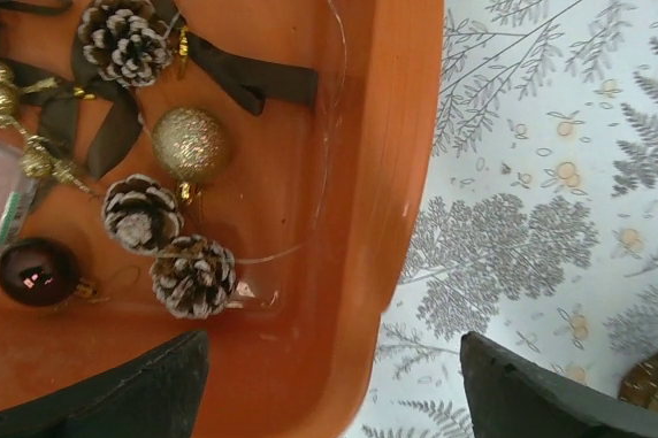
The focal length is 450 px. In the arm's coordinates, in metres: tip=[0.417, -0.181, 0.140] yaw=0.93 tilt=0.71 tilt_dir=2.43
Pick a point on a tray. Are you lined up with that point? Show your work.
Tray: at (306, 328)
Going straight down, the gripper lands at: (329, 323)
Error right in the image ≈ -0.009 m
Error up in the image ≈ -0.017 m
Image right, in the arm's axes = (cos(yaw), sin(yaw)) = (cos(0.93), sin(0.93)) = (0.598, 0.802)
Image up, in the arm's axes = (-sin(yaw), cos(yaw)) = (-0.802, 0.598)
Move = error right × image right + error up × image up = -0.009 × (0.598, 0.802) + (-0.017) × (-0.802, 0.598) = (0.008, -0.017) m
Target = tip + move = (0.417, -0.181) + (0.008, -0.017) = (0.425, -0.198) m
Distance to move = √(0.008² + (-0.017)²) = 0.019 m
Lined up (within 0.02 m)? 0.019 < 0.02, so yes
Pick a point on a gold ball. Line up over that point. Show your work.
Gold ball: at (191, 143)
Going straight down, the gripper lands at: (329, 323)
Error right in the image ≈ -0.064 m
Error up in the image ≈ 0.072 m
Image right, in the arm's axes = (cos(yaw), sin(yaw)) = (cos(0.93), sin(0.93)) = (0.598, 0.802)
Image up, in the arm's axes = (-sin(yaw), cos(yaw)) = (-0.802, 0.598)
Move = error right × image right + error up × image up = -0.064 × (0.598, 0.802) + 0.072 × (-0.802, 0.598) = (-0.096, -0.008) m
Target = tip + move = (0.417, -0.181) + (-0.096, -0.008) = (0.321, -0.189) m
Distance to move = √((-0.096)² + (-0.008)²) = 0.096 m
Lined up before the move (within 0.02 m)? 0.096 ≥ 0.02, so no
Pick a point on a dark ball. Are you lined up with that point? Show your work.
Dark ball: at (38, 275)
Going straight down, the gripper lands at: (329, 323)
Error right in the image ≈ -0.145 m
Error up in the image ≈ 0.007 m
Image right, in the arm's axes = (cos(yaw), sin(yaw)) = (cos(0.93), sin(0.93)) = (0.598, 0.802)
Image up, in the arm's axes = (-sin(yaw), cos(yaw)) = (-0.802, 0.598)
Move = error right × image right + error up × image up = -0.145 × (0.598, 0.802) + 0.007 × (-0.802, 0.598) = (-0.092, -0.112) m
Target = tip + move = (0.417, -0.181) + (-0.092, -0.112) = (0.325, -0.293) m
Distance to move = √((-0.092)² + (-0.112)²) = 0.145 m
Lined up (within 0.02 m)? 0.145 ≥ 0.02, so no
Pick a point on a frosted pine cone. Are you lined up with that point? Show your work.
Frosted pine cone: at (120, 31)
Going straight down, the gripper lands at: (329, 323)
Error right in the image ≈ -0.094 m
Error up in the image ≈ 0.121 m
Image right, in the arm's axes = (cos(yaw), sin(yaw)) = (cos(0.93), sin(0.93)) = (0.598, 0.802)
Image up, in the arm's axes = (-sin(yaw), cos(yaw)) = (-0.802, 0.598)
Move = error right × image right + error up × image up = -0.094 × (0.598, 0.802) + 0.121 × (-0.802, 0.598) = (-0.153, -0.003) m
Target = tip + move = (0.417, -0.181) + (-0.153, -0.003) = (0.264, -0.184) m
Distance to move = √((-0.153)² + (-0.003)²) = 0.153 m
Lined up (within 0.02 m)? 0.153 ≥ 0.02, so no
